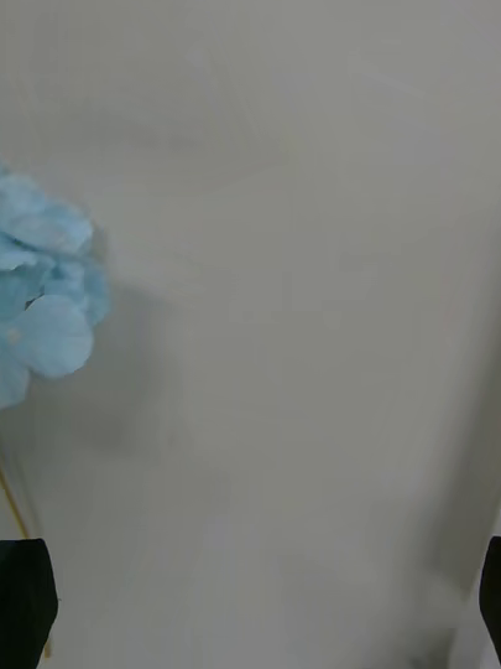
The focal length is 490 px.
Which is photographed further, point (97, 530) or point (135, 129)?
point (97, 530)

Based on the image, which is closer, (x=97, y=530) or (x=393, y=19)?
(x=393, y=19)

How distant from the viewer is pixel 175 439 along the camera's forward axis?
0.262 meters

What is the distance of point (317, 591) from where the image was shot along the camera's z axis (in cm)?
26.4

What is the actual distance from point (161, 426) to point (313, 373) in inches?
3.38

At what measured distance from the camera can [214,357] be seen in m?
0.252

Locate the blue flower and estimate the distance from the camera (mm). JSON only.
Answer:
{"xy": [21, 286], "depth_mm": 195}

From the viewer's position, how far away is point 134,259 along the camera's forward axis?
25.0 cm

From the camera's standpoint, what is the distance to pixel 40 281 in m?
0.198

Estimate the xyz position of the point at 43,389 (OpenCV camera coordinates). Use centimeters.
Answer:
(-11.3, 3.0, 26.8)

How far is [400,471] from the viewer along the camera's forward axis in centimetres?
24.8

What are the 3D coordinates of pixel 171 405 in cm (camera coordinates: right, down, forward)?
(-4.2, 3.7, 26.0)

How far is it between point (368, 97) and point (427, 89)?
0.089 feet

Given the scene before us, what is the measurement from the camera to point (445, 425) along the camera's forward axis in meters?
0.241

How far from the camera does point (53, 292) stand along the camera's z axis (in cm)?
19.9

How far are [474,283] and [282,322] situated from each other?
9.4 centimetres

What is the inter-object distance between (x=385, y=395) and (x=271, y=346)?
0.062m

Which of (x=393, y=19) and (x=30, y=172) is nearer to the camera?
(x=393, y=19)
